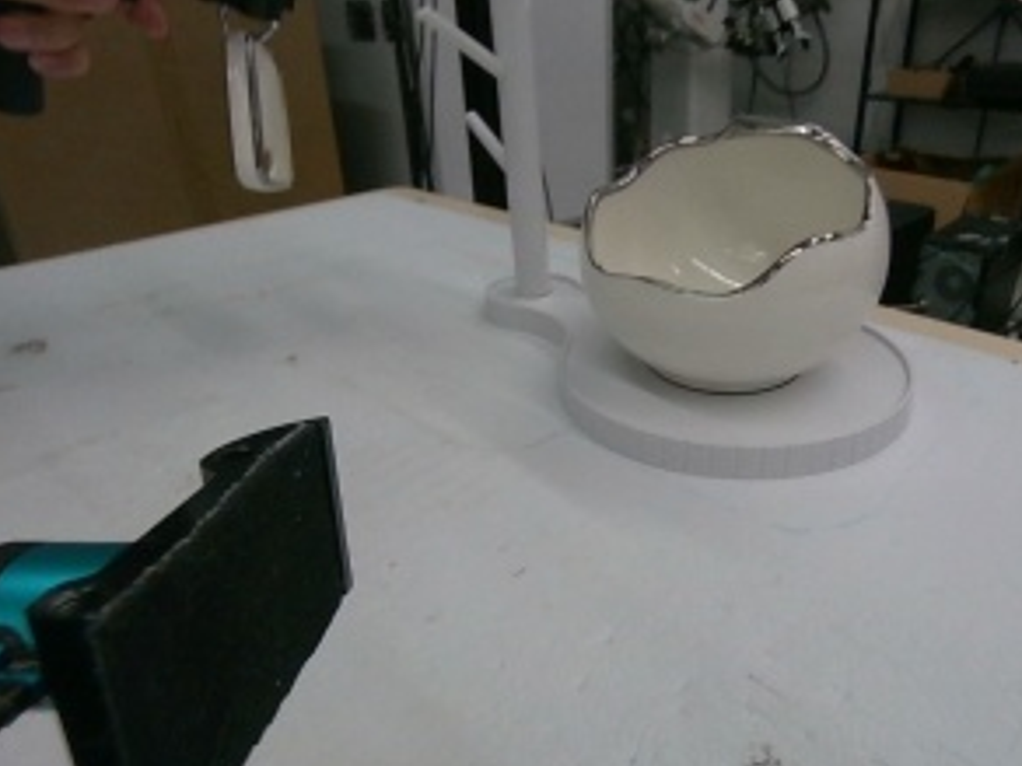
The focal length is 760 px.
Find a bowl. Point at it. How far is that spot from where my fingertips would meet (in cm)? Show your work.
Where the fingertips would meet: at (682, 459), depth ≈ 11.2 cm
Bowl: at (740, 229), depth ≈ 37.8 cm
Forward = object depth - fingertip depth = 37.8 - 11.2 = 26.6 cm
Right of the fingertips ≈ 5.0 cm
Down from the fingertips ≈ -9.9 cm
Straight-line distance = sqrt(forward^2 + right^2 + down^2) = sqrt(26.6^2 + 5.0^2 + (-9.9)^2) = 28.8 cm
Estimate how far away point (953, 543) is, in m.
0.27
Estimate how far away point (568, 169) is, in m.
2.50
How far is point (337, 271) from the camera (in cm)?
53.9
